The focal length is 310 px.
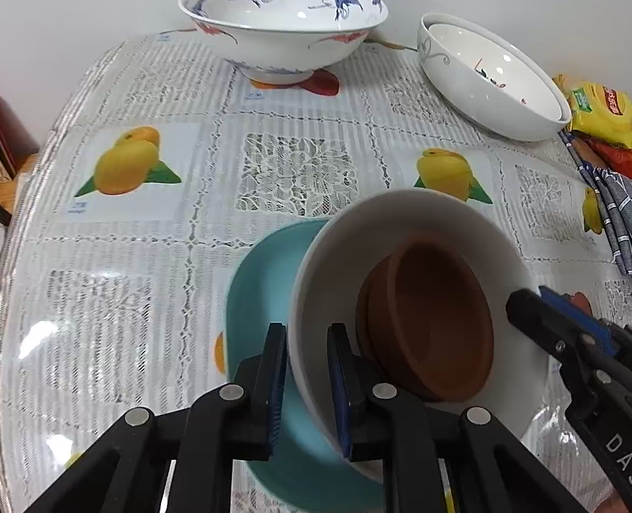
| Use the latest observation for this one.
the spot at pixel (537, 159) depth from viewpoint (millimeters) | 270 |
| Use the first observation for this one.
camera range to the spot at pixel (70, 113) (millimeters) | 205 |
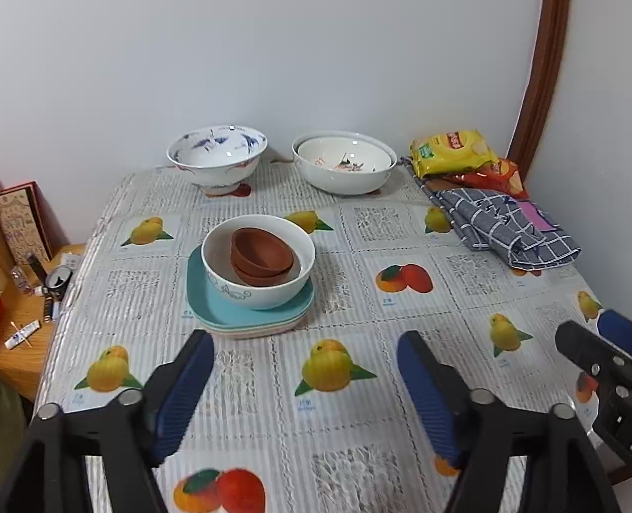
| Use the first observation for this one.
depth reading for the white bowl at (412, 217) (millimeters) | 119 |
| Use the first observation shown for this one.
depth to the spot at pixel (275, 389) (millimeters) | 80 |
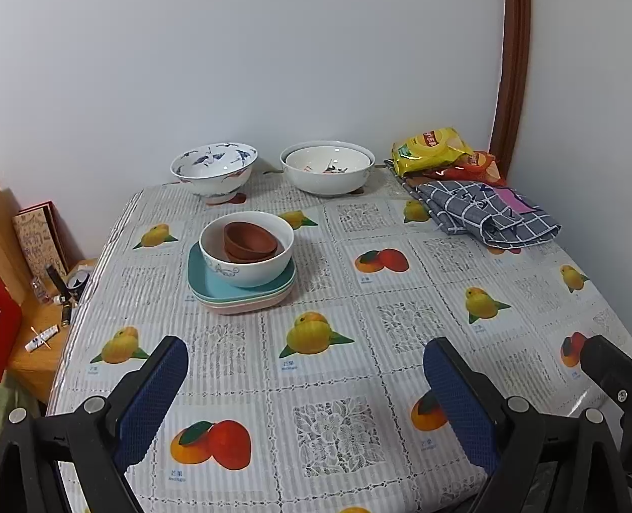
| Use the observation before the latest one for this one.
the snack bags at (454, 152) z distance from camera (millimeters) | 570 |
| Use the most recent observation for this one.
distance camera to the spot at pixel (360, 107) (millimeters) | 663 |
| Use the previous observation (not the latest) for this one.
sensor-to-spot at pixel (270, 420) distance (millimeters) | 261 |
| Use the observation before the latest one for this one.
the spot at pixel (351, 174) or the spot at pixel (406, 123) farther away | spot at pixel (406, 123) |
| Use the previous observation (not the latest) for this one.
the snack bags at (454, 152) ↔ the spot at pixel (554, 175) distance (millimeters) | 337 |
